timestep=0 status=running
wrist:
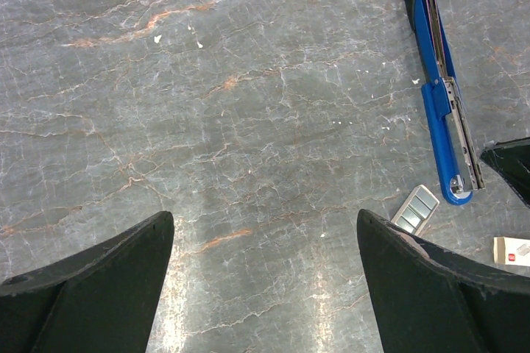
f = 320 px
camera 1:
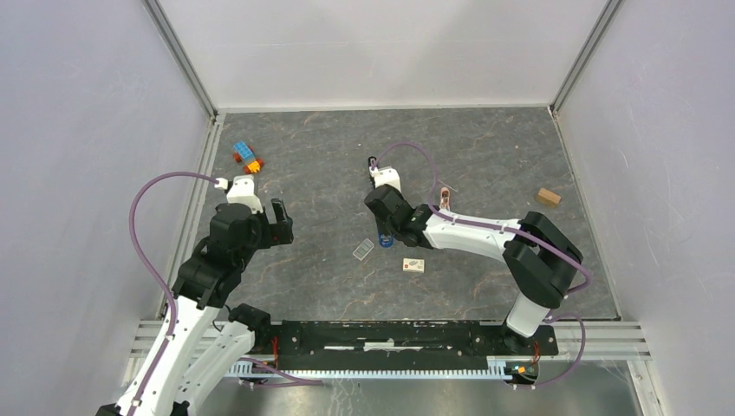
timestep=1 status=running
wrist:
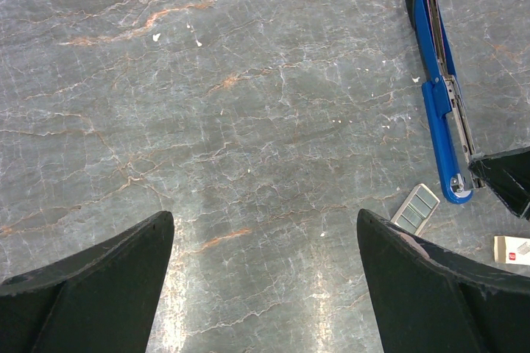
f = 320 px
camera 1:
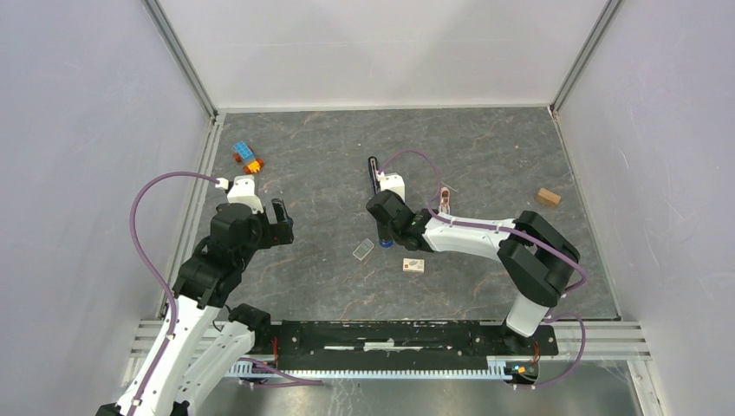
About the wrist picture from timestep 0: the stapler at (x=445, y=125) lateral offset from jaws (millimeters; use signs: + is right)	216
